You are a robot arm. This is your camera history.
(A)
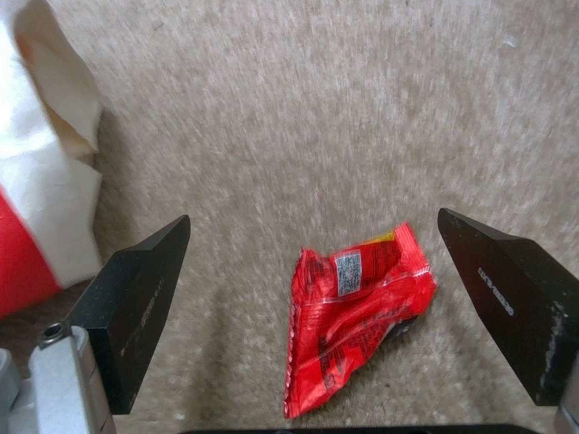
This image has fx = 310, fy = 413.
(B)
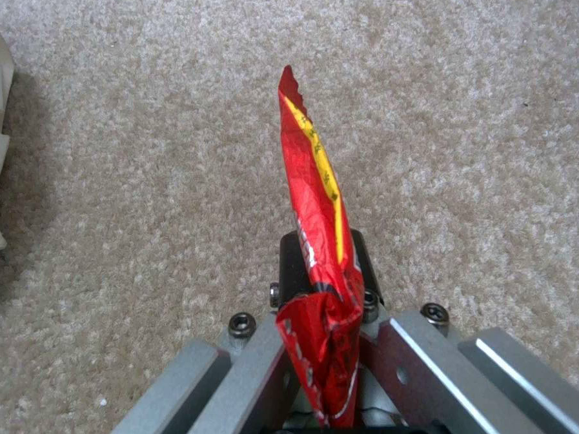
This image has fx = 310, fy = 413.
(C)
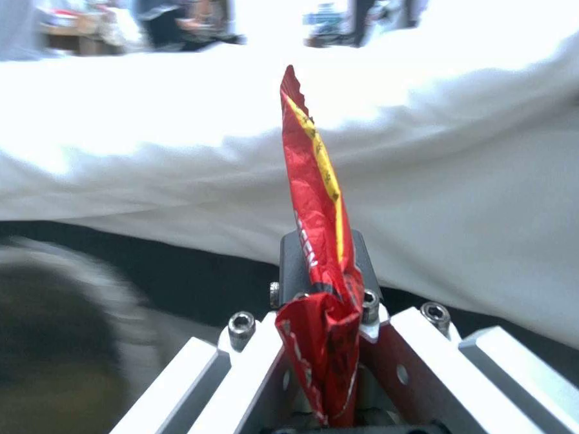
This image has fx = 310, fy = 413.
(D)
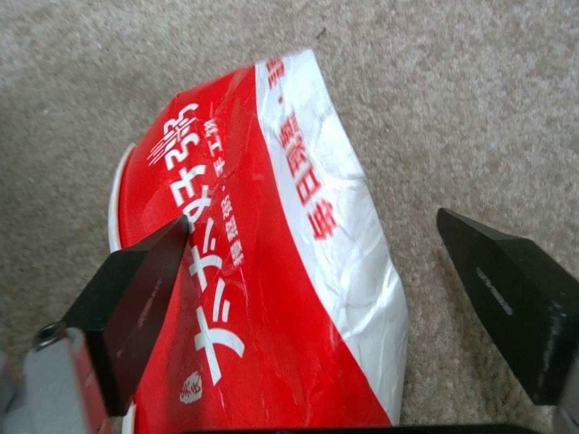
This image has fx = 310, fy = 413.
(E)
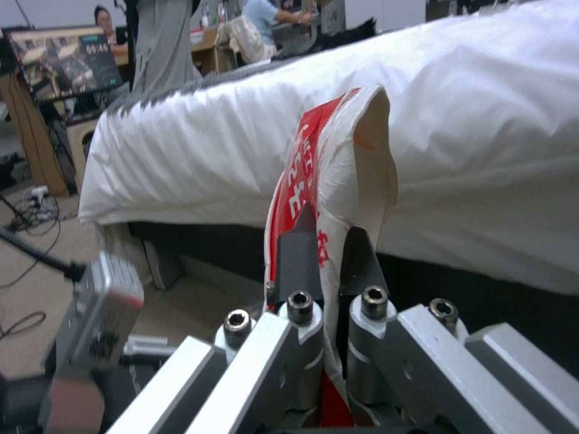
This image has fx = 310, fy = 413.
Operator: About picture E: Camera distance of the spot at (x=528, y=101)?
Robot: 30.5cm
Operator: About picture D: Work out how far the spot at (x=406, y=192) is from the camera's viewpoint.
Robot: 14.7cm
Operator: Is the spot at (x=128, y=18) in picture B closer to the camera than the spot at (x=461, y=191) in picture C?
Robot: Yes
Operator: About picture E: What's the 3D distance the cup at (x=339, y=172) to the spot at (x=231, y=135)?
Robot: 47.2cm
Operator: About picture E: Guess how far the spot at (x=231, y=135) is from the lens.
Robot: 56.7cm
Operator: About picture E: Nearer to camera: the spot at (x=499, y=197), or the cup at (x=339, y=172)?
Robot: The cup at (x=339, y=172)
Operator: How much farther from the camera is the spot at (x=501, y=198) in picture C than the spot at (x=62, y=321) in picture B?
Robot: 19.9cm
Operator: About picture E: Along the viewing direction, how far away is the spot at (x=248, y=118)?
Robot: 54.1cm
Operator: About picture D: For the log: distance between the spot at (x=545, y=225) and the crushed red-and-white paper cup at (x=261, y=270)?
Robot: 12.6cm
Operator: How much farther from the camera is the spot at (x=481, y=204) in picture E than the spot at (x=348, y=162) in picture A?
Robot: 17.1cm
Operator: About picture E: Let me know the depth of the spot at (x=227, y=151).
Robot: 57.3cm
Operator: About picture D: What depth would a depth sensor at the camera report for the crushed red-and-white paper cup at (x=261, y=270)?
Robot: 10.9cm
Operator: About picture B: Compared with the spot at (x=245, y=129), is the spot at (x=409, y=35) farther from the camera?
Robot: Yes
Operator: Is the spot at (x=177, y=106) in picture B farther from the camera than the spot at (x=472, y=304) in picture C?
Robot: No
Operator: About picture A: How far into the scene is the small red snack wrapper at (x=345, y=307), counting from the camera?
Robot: 13.4cm
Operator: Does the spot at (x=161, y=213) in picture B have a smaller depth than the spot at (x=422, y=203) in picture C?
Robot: Yes
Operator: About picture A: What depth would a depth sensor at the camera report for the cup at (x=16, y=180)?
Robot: 11.7cm
